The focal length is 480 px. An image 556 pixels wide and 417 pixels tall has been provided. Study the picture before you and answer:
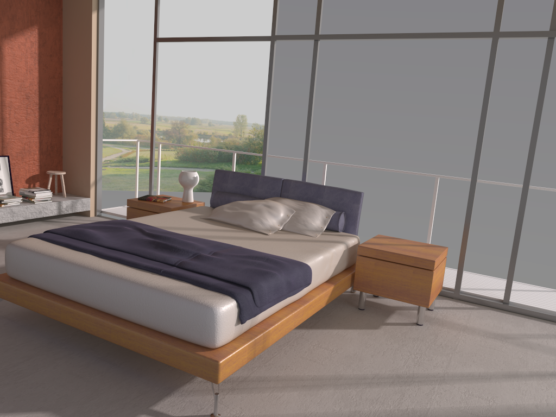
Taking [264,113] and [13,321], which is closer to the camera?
[13,321]

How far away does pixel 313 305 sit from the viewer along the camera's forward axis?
342cm

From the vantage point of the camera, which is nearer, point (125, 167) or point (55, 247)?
point (55, 247)

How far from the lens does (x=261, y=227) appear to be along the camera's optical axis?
13.7ft

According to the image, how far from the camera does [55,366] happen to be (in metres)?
2.83

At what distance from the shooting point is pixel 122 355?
303cm

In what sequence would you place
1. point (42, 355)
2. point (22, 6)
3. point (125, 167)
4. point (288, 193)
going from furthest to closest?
point (125, 167)
point (22, 6)
point (288, 193)
point (42, 355)

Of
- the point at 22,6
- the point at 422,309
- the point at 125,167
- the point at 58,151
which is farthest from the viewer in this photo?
the point at 125,167

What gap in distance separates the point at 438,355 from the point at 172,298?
195 cm

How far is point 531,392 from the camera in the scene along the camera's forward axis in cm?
297

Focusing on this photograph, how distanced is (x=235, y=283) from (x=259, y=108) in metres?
22.8

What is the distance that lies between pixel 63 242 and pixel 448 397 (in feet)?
8.78

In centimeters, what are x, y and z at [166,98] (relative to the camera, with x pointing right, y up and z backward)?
(-535, 530, -2310)

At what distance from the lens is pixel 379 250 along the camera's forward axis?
3908mm

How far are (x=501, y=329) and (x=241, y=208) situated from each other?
2.41 metres

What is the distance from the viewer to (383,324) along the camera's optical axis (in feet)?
12.6

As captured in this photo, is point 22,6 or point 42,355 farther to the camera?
point 22,6

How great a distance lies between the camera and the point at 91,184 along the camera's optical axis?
6.68 m

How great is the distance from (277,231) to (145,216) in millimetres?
1228

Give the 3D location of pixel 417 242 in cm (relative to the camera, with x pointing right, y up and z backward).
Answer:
(124, -30, -427)

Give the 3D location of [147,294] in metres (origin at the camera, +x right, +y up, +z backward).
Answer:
(-0.73, -0.48, -2.67)

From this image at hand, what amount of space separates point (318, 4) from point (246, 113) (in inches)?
790

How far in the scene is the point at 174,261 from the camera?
9.96 ft
